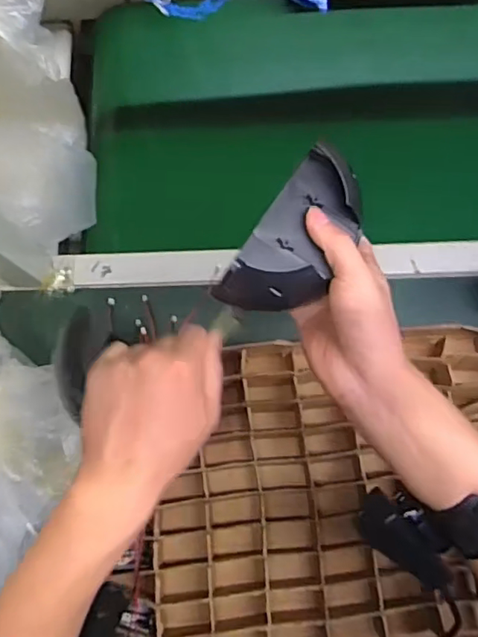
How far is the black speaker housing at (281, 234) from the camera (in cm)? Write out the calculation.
Opposite edges: (340, 156), (237, 310)
Real size ≈ 12.1 cm
Size in the image = √((340 - 237)² + (310 - 156)²) = 185 px
Focal length ≈ 560 px
Distance = focal length × real size / size in the image = 560 × 12.1 / 185 = 36.6 cm
